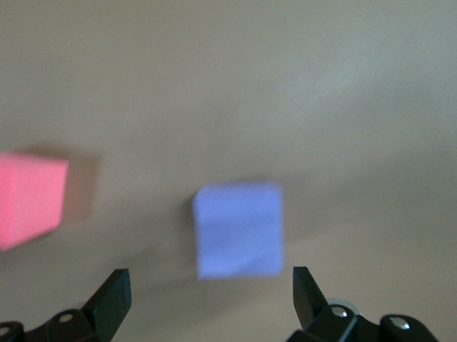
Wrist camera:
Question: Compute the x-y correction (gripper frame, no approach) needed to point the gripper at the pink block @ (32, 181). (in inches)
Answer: The gripper should go 5.7 in left and 1.8 in up.

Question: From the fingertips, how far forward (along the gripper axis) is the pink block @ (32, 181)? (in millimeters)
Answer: 59 mm along the approach axis.

